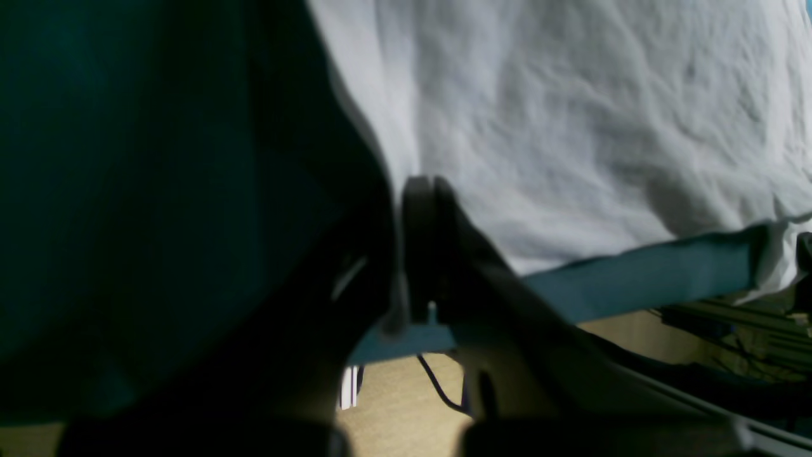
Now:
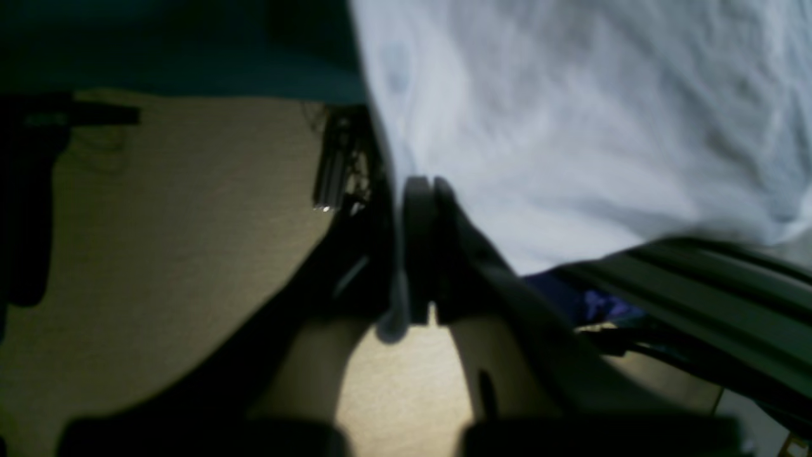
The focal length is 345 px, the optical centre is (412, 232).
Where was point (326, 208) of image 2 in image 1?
hidden
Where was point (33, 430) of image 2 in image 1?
out of view
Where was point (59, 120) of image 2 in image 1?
out of view
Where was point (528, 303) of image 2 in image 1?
on the gripper
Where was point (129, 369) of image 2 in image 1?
out of view
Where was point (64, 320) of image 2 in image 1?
out of view
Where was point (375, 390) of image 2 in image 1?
out of view
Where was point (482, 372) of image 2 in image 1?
on the gripper
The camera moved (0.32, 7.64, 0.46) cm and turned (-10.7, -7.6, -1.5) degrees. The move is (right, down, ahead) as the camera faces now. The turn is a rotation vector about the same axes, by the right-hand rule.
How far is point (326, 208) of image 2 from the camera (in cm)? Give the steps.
Match in image 1: hidden, so can't triangulate
Depth by eye ≈ 87.1 cm
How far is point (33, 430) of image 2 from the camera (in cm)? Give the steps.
Match in image 1: out of view, so can't triangulate
Depth by eye ≈ 76.8 cm
